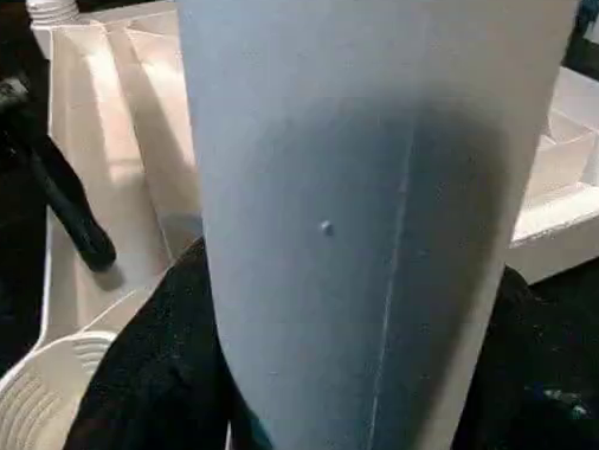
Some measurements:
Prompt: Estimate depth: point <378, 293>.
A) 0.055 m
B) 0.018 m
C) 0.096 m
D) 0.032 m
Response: A)

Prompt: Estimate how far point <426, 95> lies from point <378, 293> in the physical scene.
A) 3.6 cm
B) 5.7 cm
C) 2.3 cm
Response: C)

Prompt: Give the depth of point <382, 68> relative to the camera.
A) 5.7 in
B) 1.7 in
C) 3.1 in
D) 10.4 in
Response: B)

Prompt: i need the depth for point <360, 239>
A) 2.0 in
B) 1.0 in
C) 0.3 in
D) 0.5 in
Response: A)

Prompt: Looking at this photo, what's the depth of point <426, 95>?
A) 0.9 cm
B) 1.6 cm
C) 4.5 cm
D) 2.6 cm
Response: C)

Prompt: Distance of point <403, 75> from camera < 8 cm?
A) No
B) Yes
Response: B)

